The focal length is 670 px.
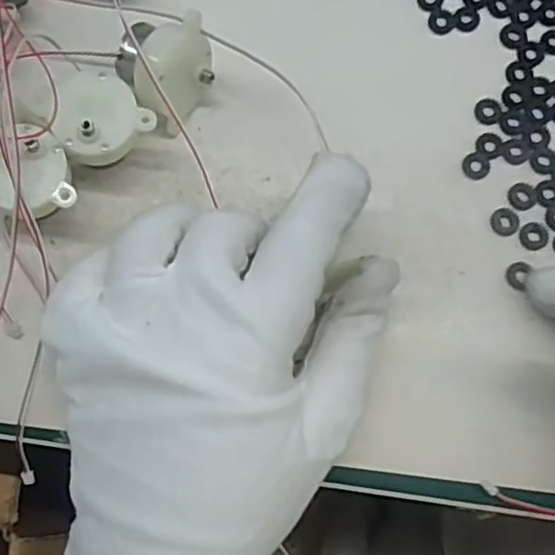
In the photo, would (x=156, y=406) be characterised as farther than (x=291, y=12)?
No

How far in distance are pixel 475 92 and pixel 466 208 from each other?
0.049 meters

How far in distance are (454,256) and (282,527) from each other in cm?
12.2

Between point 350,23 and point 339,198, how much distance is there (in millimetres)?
98

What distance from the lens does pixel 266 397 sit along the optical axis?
7.79 inches

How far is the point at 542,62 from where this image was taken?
28.7cm

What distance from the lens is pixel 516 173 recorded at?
275 mm

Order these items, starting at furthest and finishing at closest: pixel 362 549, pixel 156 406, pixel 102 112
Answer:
pixel 362 549, pixel 102 112, pixel 156 406

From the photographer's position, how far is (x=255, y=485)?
0.196 m

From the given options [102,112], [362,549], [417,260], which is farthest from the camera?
[362,549]

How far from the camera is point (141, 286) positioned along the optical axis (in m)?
0.211

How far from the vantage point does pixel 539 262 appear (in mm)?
265

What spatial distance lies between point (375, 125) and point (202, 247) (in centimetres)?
10.3

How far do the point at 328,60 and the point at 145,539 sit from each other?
195 mm

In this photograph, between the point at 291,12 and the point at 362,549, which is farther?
the point at 362,549

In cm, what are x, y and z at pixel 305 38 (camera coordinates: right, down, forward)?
(1.0, -9.6, 27.9)

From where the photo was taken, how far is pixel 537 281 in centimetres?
25.6

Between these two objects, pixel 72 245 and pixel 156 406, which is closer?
pixel 156 406

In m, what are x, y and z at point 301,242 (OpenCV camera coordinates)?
(0.007, -0.011, 0.214)

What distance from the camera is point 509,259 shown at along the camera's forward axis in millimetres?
265

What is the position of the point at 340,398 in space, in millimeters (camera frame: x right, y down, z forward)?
(19, 40, 218)

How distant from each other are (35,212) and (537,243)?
0.188 metres

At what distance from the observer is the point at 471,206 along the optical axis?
0.271 m
